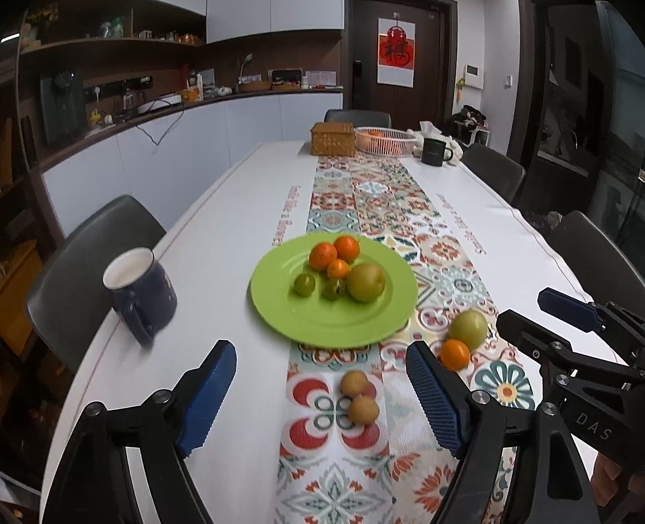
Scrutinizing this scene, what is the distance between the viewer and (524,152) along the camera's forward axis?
1.42 m

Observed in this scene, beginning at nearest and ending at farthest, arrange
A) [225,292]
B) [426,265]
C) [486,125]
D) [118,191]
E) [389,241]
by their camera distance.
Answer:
[225,292], [426,265], [389,241], [118,191], [486,125]

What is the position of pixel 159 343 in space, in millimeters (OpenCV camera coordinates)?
(-208, 102, 279)

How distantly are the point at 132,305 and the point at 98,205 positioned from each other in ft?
2.67

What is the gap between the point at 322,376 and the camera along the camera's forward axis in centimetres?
25.7

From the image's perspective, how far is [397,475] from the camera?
0.17 metres

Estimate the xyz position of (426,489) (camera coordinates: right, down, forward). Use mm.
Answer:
(93, 199, 153)

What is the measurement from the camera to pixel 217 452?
0.602ft

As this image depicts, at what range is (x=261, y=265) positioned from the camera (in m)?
0.37

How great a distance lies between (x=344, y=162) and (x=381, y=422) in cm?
79.1

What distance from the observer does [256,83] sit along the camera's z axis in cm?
165.6

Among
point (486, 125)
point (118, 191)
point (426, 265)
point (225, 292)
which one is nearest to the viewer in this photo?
point (225, 292)

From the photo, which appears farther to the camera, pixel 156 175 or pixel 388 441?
pixel 156 175

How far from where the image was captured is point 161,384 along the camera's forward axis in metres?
0.23

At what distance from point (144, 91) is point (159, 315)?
164.9 cm

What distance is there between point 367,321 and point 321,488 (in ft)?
0.63

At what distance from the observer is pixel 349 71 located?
70.42 inches

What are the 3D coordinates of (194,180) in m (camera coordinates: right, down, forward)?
(-0.763, -0.493, 1.398)

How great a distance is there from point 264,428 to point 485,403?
8.32 inches

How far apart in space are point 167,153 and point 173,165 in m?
0.08

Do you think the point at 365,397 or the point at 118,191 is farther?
the point at 118,191

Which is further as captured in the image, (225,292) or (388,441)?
(225,292)

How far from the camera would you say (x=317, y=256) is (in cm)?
36.2
